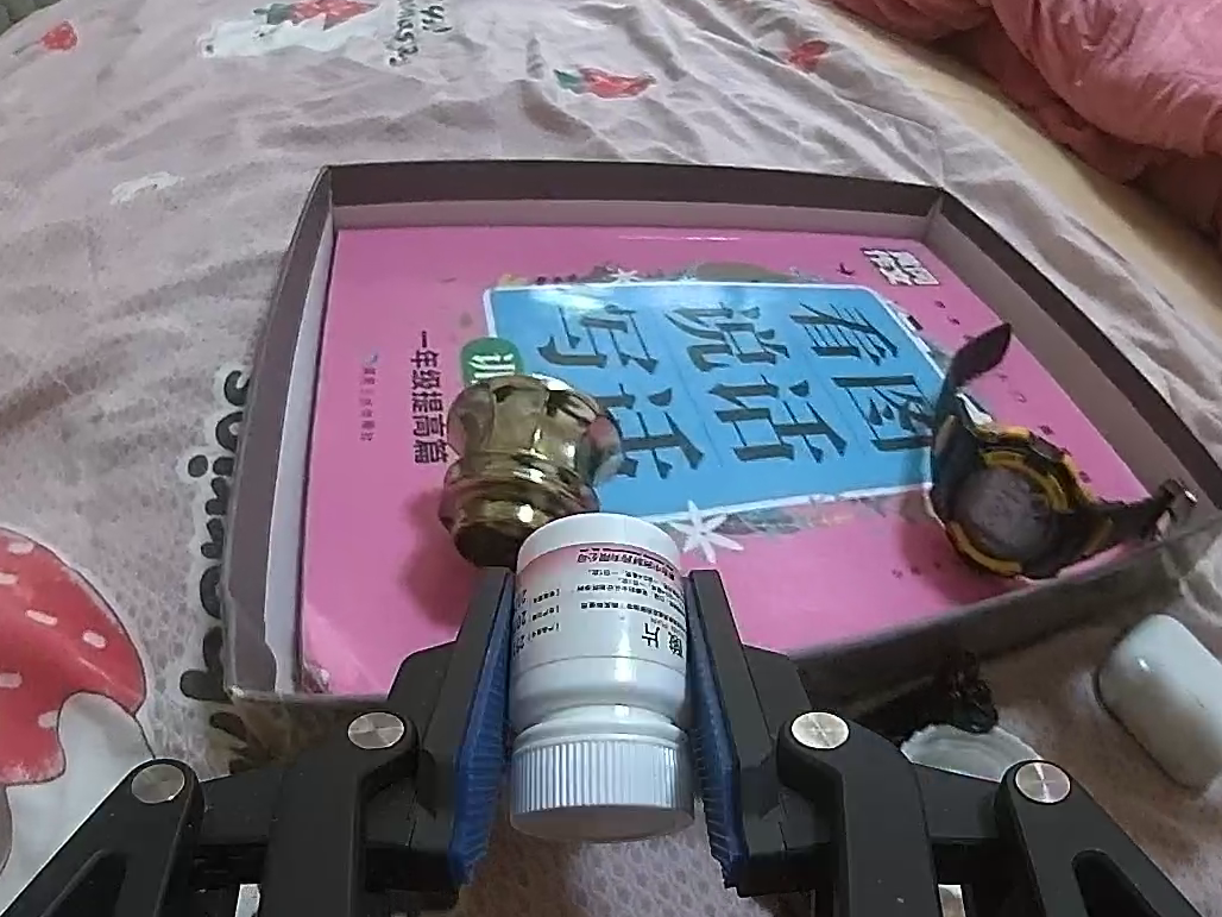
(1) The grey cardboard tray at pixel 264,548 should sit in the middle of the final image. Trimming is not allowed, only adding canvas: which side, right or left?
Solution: Left
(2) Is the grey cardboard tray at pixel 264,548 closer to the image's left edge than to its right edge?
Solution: Yes
